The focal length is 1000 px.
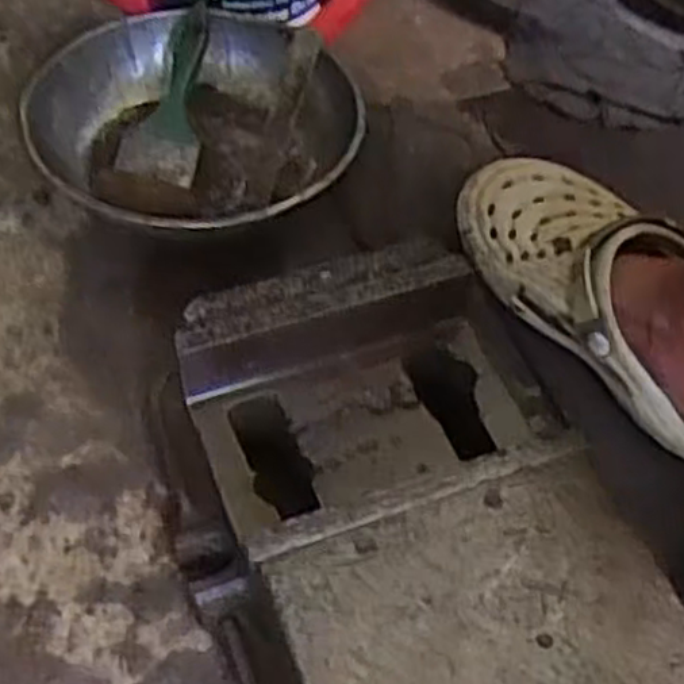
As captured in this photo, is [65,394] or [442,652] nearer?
[442,652]

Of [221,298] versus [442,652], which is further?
[221,298]

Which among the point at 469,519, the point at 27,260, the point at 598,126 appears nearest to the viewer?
the point at 469,519

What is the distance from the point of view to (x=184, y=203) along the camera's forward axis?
0.790 meters

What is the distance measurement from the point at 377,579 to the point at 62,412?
0.981 feet

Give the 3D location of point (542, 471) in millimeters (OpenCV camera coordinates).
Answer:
(102, 66, 505)

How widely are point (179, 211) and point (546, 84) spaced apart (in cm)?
36.1

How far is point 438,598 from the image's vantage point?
457 mm

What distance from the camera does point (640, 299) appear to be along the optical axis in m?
0.607

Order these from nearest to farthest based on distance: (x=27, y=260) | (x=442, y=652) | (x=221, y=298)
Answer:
(x=442, y=652)
(x=221, y=298)
(x=27, y=260)

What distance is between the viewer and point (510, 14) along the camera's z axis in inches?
39.11

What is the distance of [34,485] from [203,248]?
23.6 centimetres

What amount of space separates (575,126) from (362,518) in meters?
0.516

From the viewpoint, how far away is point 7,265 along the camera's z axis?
765mm

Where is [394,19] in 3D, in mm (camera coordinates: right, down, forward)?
(51, -314, 995)

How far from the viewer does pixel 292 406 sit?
0.584 m

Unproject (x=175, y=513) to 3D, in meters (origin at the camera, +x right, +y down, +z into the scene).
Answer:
(-0.101, 0.103, 0.601)

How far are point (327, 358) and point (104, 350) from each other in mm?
186

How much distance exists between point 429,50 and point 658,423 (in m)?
0.480

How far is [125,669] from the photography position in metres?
0.557

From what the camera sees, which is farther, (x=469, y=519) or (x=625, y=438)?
(x=625, y=438)

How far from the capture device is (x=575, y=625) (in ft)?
1.479

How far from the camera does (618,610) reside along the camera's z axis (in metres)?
0.457
